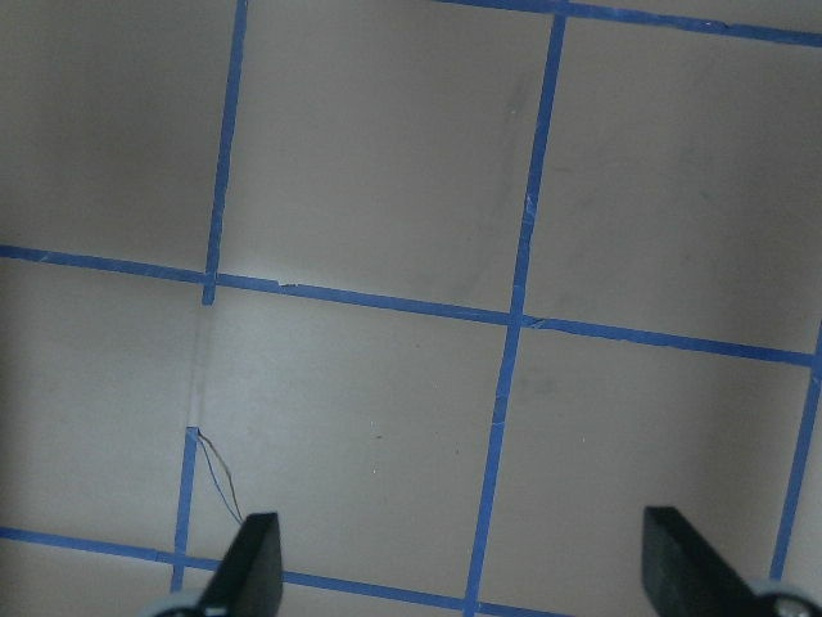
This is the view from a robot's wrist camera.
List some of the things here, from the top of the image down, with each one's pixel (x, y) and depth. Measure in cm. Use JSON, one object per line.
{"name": "blue tape", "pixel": [148, 270], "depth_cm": 48.5}
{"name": "blue tape", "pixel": [188, 465], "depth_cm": 49.7}
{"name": "blue tape", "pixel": [53, 540], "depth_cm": 50.9}
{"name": "blue tape", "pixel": [201, 563], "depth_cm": 50.3}
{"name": "blue tape", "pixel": [420, 598], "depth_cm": 49.6}

